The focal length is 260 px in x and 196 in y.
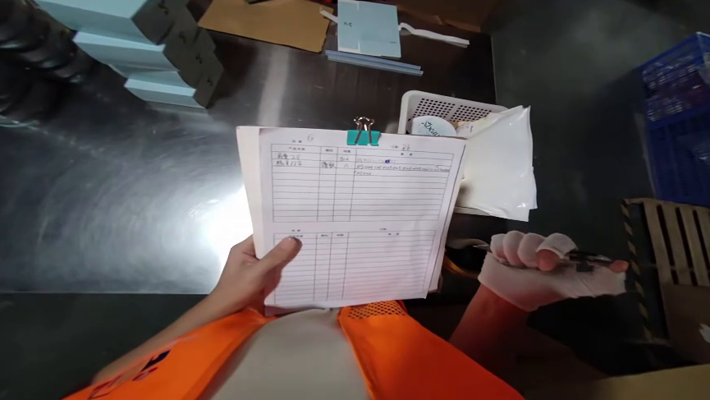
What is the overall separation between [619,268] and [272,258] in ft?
1.078

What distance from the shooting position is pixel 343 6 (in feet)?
2.546

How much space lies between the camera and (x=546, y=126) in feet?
5.450

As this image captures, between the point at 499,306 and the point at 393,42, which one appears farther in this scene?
the point at 393,42

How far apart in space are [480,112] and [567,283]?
60.1 cm

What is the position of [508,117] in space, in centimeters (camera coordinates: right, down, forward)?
(37.9, -27.0, 57.4)

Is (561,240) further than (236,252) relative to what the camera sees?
No

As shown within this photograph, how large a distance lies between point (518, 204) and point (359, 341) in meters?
0.476

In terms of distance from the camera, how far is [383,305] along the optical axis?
372mm

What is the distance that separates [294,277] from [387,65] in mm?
789

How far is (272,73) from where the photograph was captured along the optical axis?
7.856ft

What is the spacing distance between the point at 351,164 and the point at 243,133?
0.357 feet

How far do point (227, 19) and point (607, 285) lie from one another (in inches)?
43.37

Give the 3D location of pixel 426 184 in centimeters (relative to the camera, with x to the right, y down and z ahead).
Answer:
(8.5, -2.4, 29.7)

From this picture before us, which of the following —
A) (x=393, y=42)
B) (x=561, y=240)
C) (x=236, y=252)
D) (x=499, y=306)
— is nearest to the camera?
(x=561, y=240)

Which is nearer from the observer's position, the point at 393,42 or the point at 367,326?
the point at 367,326

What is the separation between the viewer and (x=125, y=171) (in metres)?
0.678

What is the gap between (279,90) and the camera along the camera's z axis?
2.627 m

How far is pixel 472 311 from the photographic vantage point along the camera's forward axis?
32.1 centimetres

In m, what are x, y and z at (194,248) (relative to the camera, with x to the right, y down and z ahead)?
(-0.354, 0.139, 0.663)

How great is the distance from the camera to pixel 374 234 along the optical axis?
0.327 meters

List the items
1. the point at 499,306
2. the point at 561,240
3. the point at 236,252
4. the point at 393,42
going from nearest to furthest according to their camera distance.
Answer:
1. the point at 561,240
2. the point at 499,306
3. the point at 236,252
4. the point at 393,42

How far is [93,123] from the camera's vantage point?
710 mm
